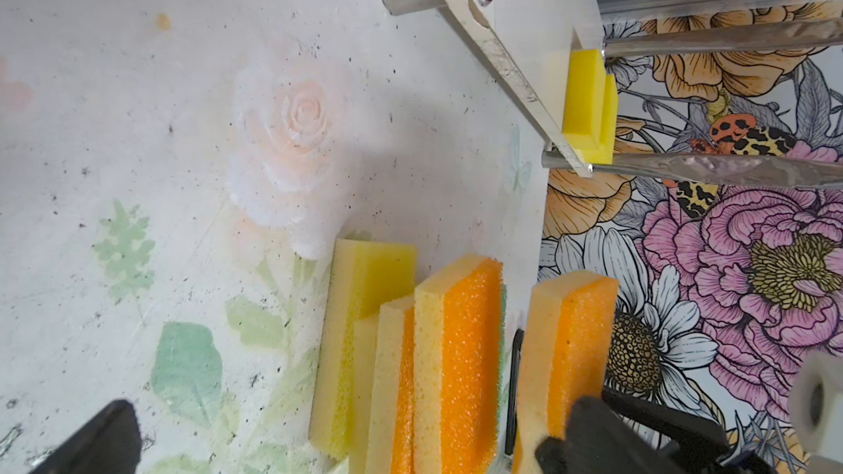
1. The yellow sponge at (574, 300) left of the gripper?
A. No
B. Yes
A
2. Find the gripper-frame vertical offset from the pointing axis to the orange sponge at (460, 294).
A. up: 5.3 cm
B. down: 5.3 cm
B
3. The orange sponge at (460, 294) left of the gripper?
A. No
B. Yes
A
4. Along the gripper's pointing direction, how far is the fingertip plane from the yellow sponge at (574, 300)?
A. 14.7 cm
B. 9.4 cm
B
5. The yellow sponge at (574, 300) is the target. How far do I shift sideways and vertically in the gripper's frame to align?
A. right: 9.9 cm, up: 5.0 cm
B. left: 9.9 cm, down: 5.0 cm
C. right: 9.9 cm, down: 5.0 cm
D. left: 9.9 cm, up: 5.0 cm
C
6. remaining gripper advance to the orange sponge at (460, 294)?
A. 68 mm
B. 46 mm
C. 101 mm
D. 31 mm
C
